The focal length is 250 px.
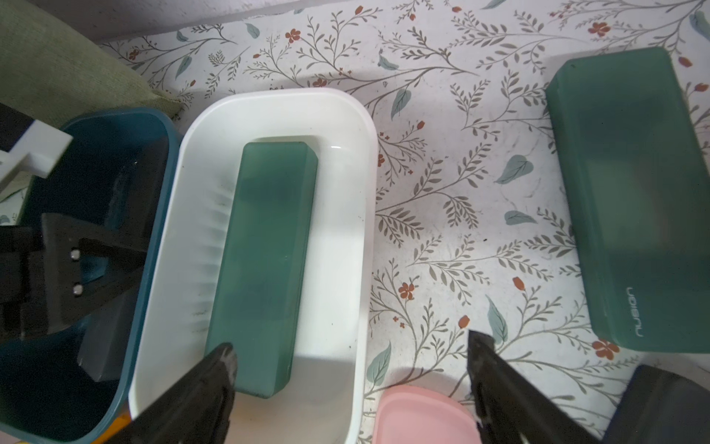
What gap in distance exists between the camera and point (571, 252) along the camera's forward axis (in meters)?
0.192

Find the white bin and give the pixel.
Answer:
(368,192)

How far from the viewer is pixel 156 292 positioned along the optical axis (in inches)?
7.24

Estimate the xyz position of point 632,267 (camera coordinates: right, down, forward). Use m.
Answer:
(0.186, 0.031, 0.164)

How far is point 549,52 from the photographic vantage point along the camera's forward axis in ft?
0.745

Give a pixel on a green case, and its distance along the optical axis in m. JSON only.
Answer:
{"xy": [268, 250], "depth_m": 0.212}

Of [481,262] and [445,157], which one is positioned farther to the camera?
[445,157]

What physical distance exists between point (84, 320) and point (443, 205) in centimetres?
37.7

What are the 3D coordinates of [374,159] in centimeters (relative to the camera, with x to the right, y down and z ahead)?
(1.5, -3.6, 16.7)

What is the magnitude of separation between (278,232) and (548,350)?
22.5 centimetres

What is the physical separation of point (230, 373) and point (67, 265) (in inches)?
5.93

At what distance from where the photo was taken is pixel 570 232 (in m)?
0.195

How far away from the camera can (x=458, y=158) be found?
22.3 centimetres

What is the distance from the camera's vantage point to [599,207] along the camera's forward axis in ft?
0.583

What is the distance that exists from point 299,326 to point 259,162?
0.143 m

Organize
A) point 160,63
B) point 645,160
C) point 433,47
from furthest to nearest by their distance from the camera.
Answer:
1. point 160,63
2. point 433,47
3. point 645,160

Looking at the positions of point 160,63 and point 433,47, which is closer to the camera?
point 433,47

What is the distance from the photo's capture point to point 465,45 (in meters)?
0.245

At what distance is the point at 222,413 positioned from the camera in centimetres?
8.4
